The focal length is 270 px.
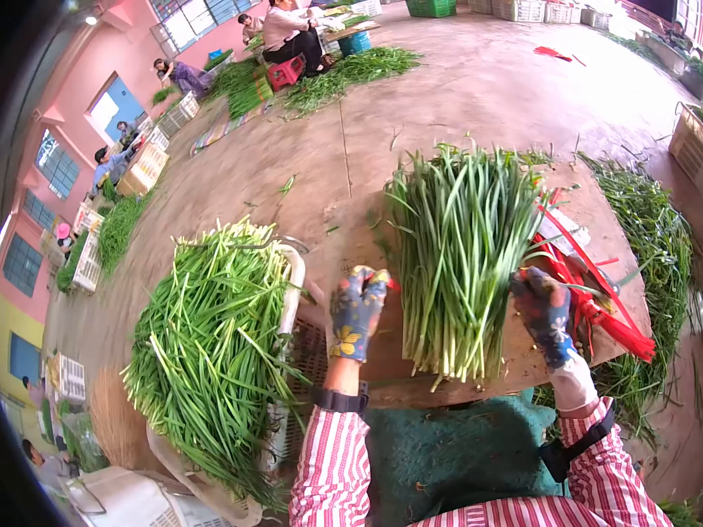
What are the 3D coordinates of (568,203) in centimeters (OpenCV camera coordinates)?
(42.1, -12.3, 39.7)

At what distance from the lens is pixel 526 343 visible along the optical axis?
345 mm

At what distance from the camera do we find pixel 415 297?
38.7 cm

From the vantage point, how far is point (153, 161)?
185.2 cm

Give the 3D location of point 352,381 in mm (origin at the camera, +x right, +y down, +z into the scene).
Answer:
(-2, 142, 306)

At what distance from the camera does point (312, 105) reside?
1.564 metres

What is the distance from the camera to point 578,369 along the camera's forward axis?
0.221 meters

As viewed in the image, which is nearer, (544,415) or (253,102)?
(544,415)

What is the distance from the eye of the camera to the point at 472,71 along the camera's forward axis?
1.304 meters

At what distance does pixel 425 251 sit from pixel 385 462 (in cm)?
34.0

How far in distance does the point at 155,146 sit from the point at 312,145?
5.976 feet

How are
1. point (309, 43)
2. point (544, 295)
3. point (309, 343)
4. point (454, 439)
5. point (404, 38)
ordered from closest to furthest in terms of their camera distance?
1. point (544, 295)
2. point (454, 439)
3. point (309, 343)
4. point (309, 43)
5. point (404, 38)

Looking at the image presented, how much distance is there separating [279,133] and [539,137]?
4.820 ft

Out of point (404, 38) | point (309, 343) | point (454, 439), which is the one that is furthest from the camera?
point (404, 38)

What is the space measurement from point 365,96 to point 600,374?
173.9 cm

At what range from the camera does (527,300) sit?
27.1cm

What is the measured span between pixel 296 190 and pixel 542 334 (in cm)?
112.4

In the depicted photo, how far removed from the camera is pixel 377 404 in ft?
1.270

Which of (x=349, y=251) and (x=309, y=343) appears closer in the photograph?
(x=349, y=251)

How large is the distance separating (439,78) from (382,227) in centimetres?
142.5

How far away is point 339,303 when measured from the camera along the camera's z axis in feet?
1.113

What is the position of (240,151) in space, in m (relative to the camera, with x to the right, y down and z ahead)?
(-0.749, -0.723, 1.568)
